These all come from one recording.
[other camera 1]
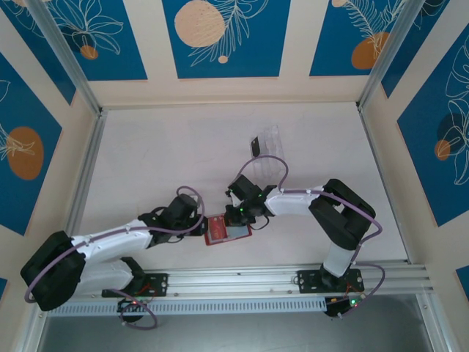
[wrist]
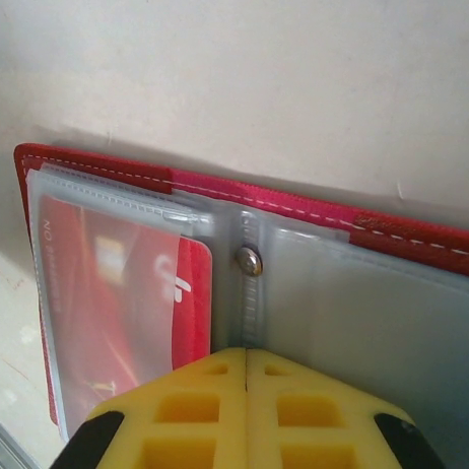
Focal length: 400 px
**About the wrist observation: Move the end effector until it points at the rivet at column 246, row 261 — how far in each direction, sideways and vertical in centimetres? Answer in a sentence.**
I'd say 0.0 centimeters left and 2.9 centimeters up.

